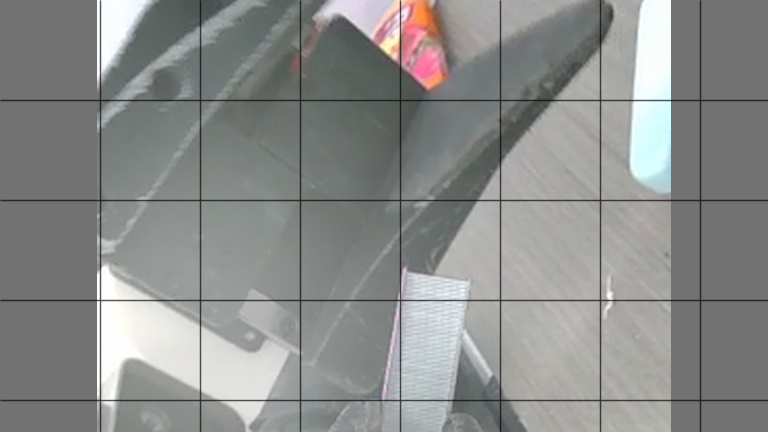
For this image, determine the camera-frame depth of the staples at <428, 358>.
~150 millimetres
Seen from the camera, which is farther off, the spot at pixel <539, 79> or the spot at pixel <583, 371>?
The spot at pixel <583, 371>
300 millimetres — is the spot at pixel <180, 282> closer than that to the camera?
Yep
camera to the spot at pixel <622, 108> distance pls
~440 millimetres
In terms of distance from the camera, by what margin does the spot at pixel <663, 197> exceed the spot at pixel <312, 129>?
~161 millimetres
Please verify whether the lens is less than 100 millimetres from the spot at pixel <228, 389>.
Nope
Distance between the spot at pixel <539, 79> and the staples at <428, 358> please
~83 millimetres
